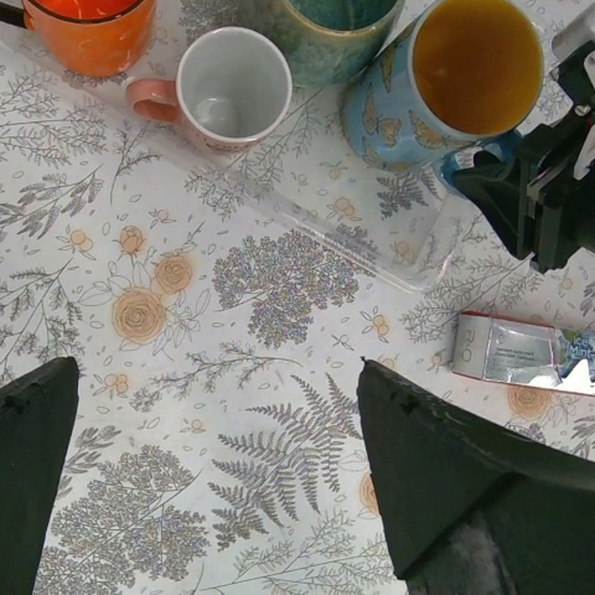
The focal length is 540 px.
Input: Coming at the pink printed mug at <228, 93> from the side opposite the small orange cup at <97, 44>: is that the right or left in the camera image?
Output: Right
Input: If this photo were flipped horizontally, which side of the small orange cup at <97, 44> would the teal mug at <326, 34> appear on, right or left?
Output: Left
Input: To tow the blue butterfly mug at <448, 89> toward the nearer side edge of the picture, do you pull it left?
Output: No
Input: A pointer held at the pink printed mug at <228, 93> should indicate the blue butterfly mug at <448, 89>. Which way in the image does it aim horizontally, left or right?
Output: Right
